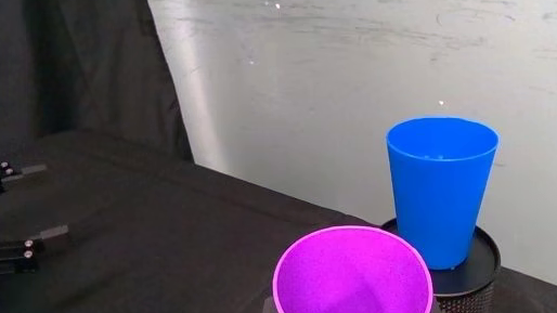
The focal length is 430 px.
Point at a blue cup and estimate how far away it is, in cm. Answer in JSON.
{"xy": [444, 207], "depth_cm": 23.4}
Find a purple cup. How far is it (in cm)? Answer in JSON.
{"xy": [353, 294], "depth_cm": 16.1}
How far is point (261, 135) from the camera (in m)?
0.933
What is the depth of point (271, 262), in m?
0.425
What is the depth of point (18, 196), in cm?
57.0
